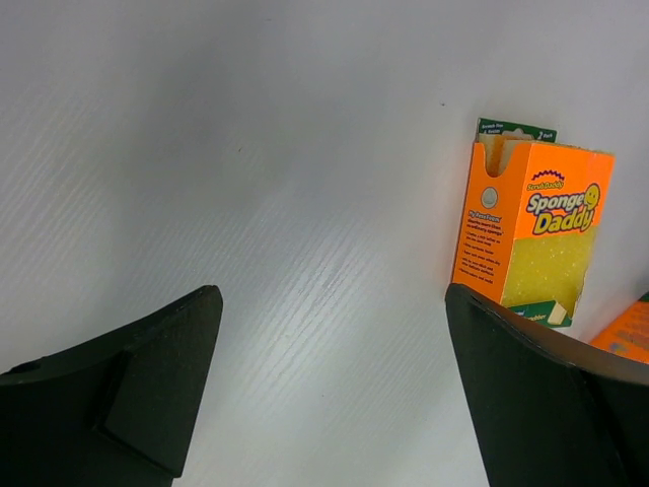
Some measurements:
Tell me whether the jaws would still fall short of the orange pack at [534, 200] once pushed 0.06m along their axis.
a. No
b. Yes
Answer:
b
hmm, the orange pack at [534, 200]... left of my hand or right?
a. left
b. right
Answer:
b
